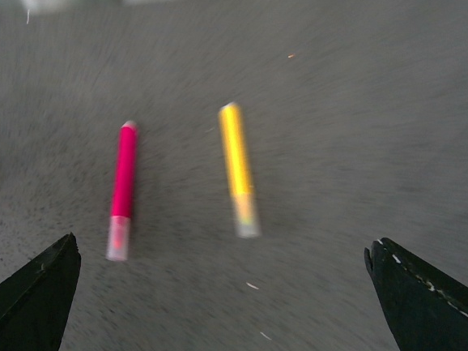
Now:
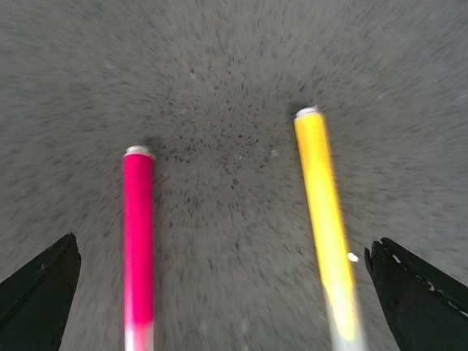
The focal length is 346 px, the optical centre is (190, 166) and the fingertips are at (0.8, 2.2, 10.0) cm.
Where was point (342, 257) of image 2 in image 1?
[244, 182]
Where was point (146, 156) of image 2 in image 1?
[134, 128]
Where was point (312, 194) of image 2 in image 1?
[228, 153]
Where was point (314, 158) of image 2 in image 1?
[231, 134]
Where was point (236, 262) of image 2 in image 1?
[182, 188]
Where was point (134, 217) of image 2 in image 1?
[123, 164]
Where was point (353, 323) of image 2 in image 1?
[249, 214]
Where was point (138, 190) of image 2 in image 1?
[127, 148]
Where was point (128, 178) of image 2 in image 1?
[121, 142]
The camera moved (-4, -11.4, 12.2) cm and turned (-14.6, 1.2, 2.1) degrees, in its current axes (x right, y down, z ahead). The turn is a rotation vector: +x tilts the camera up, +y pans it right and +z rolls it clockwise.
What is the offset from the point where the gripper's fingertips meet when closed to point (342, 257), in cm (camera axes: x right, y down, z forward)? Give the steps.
Match in image 1: (244, 182)
Lens distortion: small
With the camera's turn undone = (244, 182) rotated by (14.6, -1.2, -2.1) degrees = (237, 91)
Disparity in y = 91 - 257 = -166 px
Pixels from centre = 91 - 166 = -75 px
Depth = (focal length × move down - pixels from centre × move ahead) / disparity = (346 × (-11.4) - (-75) × 12.2) / (-166) = (-3944.4 - (-915)) / (-166) = -3029.4 / (-166) = 18.2 cm
Right of the camera = (x - centre x) × depth / focal length = (342 - 190) × 18.2 / 346 = 8.0 cm
Down from the camera = (y - centre y) × depth / focal length = (257 - 166) × 18.2 / 346 = 4.8 cm
From the fingertips = (right, down, depth) - fingertips = (8.0, 4.8, 18.2) - (0.8, 2.2, 10.0) = (7.2, 2.6, 8.2) cm
Between the fingers? no
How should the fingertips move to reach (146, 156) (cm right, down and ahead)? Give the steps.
Match in image 1: (134, 128)
Lens distortion: small
With the camera's turn undone = (134, 128) rotated by (14.6, -1.2, -2.1) degrees = (120, 36)
Disparity in y = 36 - 156 = -120 px
Pixels from centre = 36 - 166 = -130 px
Depth = (focal length × move down - pixels from centre × move ahead) / disparity = (346 × (-11.4) - (-130) × 12.2) / (-120) = (-3944.4 - (-1586)) / (-120) = -2358.4 / (-120) = 19.7 cm
Right of the camera = (x - centre x) × depth / focal length = (146 - 190) × 19.7 / 346 = -2.5 cm
Down from the camera = (y - centre y) × depth / focal length = (156 - 166) × 19.7 / 346 = -0.6 cm
From the fingertips = (right, down, depth) - fingertips = (-2.5, -0.6, 19.7) - (0.8, 2.2, 10.0) = (-3.3, -2.8, 9.7) cm
Between the fingers? no
